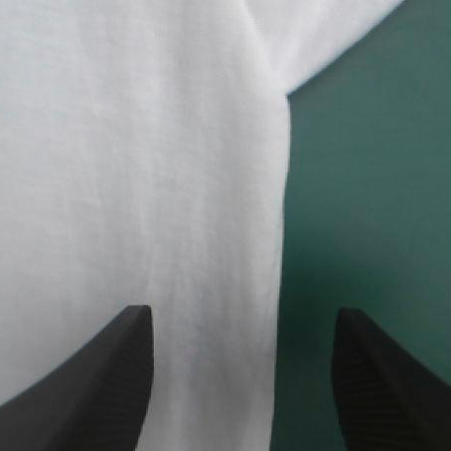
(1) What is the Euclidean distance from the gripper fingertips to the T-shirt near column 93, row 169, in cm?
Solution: 6.4 centimetres.
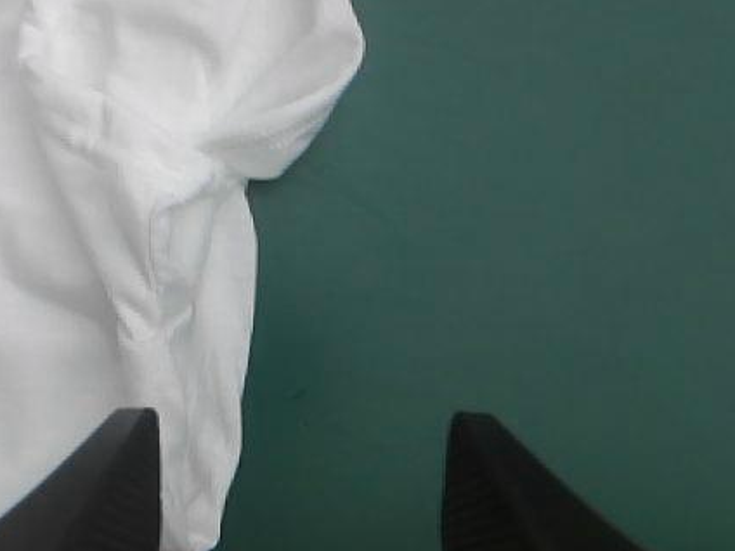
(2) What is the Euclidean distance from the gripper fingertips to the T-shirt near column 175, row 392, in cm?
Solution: 17.6 centimetres.
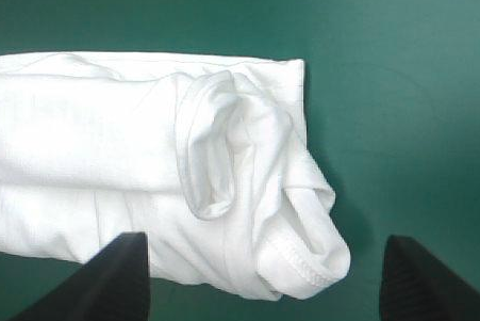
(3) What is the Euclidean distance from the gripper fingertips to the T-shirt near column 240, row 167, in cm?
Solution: 12.0 centimetres.
